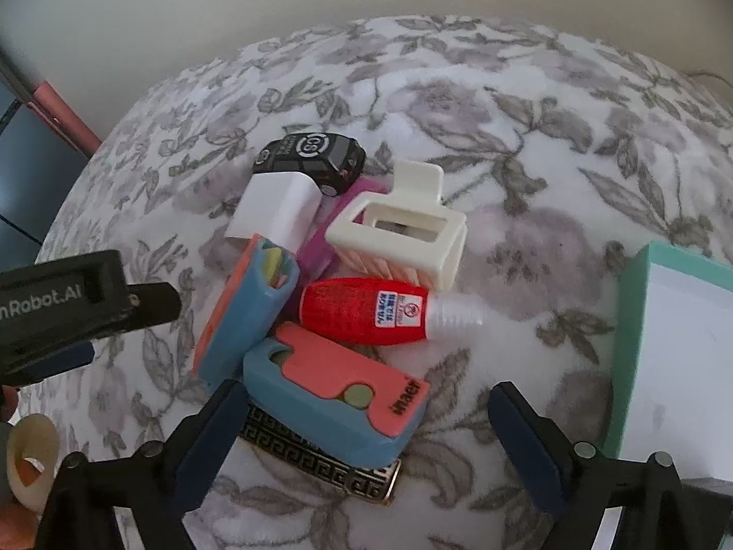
(1) What's the straight distance from the black toy car at column 310, row 158 over to the coral-blue case at column 338, row 403?
Solution: 123 mm.
(2) What's the straight distance from the red bottle at column 370, row 310 over to the teal box at column 632, row 341?
Solution: 103 mm.
(3) Can I get the width of the red bottle?
Solution: 25 mm.
(4) Which object has the greater depth, the red bottle or the coral-blue case?
Solution: The red bottle.
(5) How long is the red bottle, measured along its longest visible side?
Solution: 75 mm.
